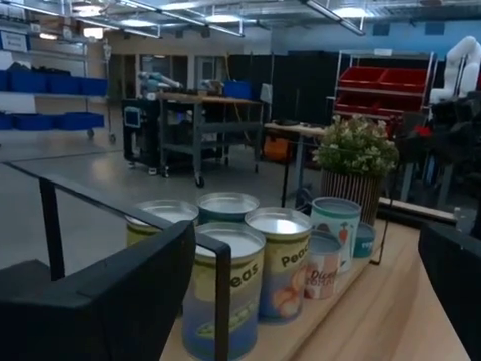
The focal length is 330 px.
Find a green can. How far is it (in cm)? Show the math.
Position in the image: (224, 206)
Edge pixels: (200, 208), (258, 205)
Span in pixels = sqrt((258 - 200)**2 + (208 - 205)**2) = 58 px
Physical span ~ 6.3 cm
Distance from the camera = focal length * physical span / span in pixels = 330 * 6.3 / 58 = 35.8 cm
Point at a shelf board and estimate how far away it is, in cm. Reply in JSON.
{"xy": [280, 337], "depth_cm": 30.6}
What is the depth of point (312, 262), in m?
0.36
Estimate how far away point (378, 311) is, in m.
0.43
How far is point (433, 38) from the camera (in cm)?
411.3
